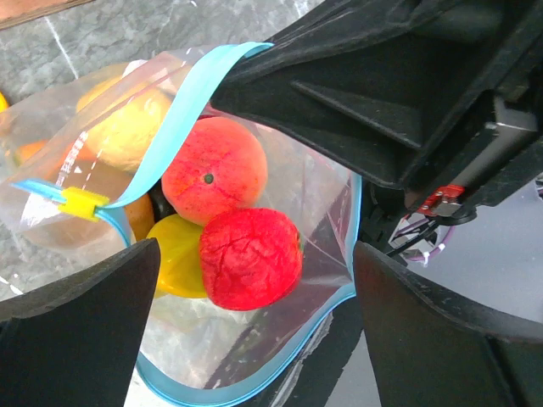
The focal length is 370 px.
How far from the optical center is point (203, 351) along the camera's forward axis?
1.161 feet

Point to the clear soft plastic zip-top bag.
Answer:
[321,212]

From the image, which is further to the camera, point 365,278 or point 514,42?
point 365,278

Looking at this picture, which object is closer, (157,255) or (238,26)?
(157,255)

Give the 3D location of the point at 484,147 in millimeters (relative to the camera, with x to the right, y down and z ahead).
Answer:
(57, -15, 98)

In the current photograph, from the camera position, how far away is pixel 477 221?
0.545 meters

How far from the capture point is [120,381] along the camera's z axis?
0.113m

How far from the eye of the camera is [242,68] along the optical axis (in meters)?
0.124

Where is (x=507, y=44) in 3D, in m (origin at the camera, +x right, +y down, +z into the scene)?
(0.052, -0.035, 0.080)

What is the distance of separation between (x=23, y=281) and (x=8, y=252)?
0.028 metres

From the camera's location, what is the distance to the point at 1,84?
12.83 inches

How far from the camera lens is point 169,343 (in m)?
0.342

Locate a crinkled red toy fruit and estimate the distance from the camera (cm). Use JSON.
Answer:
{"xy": [249, 259], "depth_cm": 20.7}

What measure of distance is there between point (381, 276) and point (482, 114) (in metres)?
0.053

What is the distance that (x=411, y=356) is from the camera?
0.291 feet

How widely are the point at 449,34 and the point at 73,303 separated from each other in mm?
111

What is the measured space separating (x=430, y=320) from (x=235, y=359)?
32.2 cm

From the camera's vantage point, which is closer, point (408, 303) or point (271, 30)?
point (408, 303)

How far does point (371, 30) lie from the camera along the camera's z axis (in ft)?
0.310
